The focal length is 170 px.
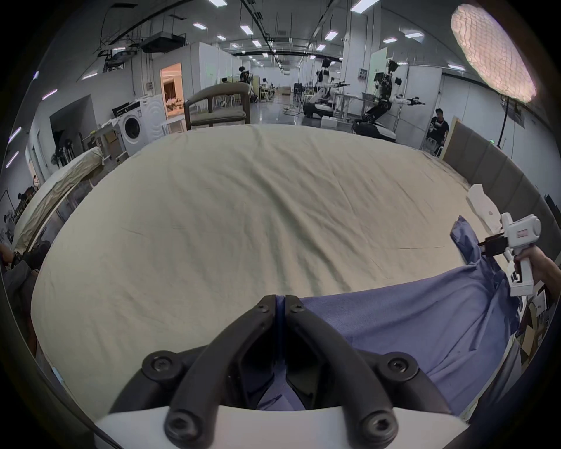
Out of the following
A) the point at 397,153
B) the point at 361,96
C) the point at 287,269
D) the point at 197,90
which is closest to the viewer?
the point at 287,269

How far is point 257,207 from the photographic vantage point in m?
0.292

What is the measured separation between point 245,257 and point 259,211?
0.095 m

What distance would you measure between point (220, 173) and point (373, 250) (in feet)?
1.210

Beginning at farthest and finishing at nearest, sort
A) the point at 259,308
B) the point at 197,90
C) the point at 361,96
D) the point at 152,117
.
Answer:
the point at 197,90 > the point at 361,96 > the point at 152,117 > the point at 259,308

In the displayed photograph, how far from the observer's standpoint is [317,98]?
119.65 inches

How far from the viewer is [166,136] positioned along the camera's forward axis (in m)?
0.724

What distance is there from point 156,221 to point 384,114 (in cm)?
442.4

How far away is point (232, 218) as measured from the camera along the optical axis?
27.1 cm

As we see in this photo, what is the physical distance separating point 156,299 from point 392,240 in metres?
0.383

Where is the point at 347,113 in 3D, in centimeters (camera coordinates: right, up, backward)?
(172.9, 290.1, -346.0)

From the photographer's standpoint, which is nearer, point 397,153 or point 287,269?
point 287,269

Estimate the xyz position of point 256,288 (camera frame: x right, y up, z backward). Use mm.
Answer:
(-30, -78, -191)

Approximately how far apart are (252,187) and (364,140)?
715mm

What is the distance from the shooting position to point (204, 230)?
0.823 feet

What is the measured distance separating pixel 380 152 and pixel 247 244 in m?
0.687

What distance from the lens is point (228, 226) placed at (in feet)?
0.849

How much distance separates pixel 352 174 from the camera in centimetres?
40.7

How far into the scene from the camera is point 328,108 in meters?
3.065

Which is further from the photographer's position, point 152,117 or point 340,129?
point 340,129

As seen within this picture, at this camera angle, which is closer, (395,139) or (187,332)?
(187,332)

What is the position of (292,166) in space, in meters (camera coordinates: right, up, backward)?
(0.029, 0.149, -0.408)

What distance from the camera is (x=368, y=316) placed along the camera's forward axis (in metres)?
0.139
